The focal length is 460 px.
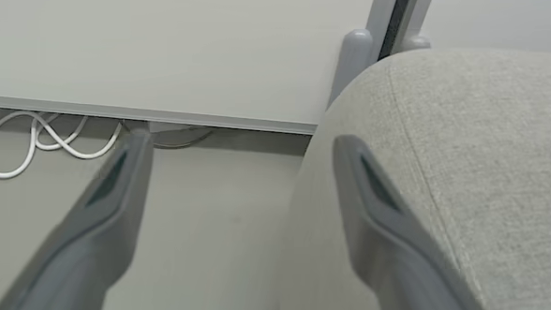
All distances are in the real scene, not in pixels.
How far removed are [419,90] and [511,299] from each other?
15.7 cm

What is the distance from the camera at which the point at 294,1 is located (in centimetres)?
58.4

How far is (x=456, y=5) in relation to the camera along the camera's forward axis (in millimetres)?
602

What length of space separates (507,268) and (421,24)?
0.50 meters

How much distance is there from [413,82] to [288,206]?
401 mm

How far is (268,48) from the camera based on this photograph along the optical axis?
0.63m

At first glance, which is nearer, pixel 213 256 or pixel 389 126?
pixel 389 126

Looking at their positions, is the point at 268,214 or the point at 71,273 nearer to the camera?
the point at 71,273

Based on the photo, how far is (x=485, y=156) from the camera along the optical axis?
0.24m

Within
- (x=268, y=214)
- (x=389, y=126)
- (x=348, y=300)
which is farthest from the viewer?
(x=268, y=214)

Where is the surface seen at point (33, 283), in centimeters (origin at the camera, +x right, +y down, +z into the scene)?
(-3.6, 1.9, 6.7)

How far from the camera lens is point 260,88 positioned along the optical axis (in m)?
0.67

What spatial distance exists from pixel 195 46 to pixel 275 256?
0.30 metres

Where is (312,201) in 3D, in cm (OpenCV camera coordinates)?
(2.6, 3.5, 34.7)

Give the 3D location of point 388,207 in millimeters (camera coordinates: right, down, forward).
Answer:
(20, 9, 85)

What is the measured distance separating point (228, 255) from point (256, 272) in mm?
43

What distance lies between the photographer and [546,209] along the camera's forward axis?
0.20 metres

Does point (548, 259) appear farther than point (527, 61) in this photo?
No

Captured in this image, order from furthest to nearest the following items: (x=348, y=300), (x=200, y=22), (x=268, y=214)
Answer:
(x=268, y=214), (x=200, y=22), (x=348, y=300)

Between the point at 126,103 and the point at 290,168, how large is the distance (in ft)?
0.91

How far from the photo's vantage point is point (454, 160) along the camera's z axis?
0.789 ft

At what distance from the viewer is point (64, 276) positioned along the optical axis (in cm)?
6.9

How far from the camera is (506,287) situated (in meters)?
0.18
